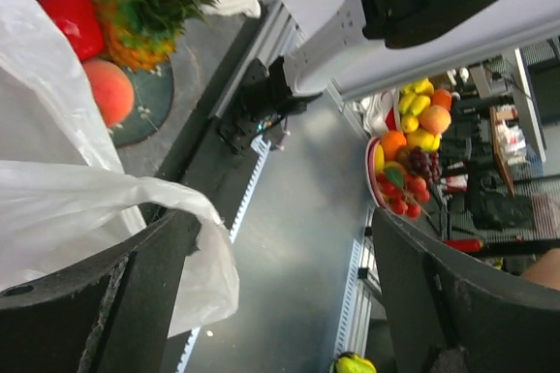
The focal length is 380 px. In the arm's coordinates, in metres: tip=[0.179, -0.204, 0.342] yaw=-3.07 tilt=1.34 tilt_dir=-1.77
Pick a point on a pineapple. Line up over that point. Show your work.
Pineapple: pixel (144, 7)
Going straight down, the gripper lands at: (13, 265)
Offset right in the image ~ 0.031 m
Offset up in the image ~ 0.253 m
Image right, in the arm's axes = (cos(yaw), sin(yaw)) = (cos(-3.07), sin(-3.07)) = (-0.997, -0.072)
Image up, in the arm's axes = (-sin(yaw), cos(yaw)) = (0.072, -0.997)
Move = offset right * image right + offset up * image up = 0.031 * (-0.997, -0.072) + 0.253 * (0.072, -0.997) = (-0.013, -0.254) m
New position = tip + move = (0.179, -0.204) + (-0.013, -0.254) = (0.166, -0.458) m
Distance to move = sqrt((-0.013)**2 + (-0.254)**2) = 0.254 m
Already lined up (within 0.02 m)? 0.254 >= 0.02, so no
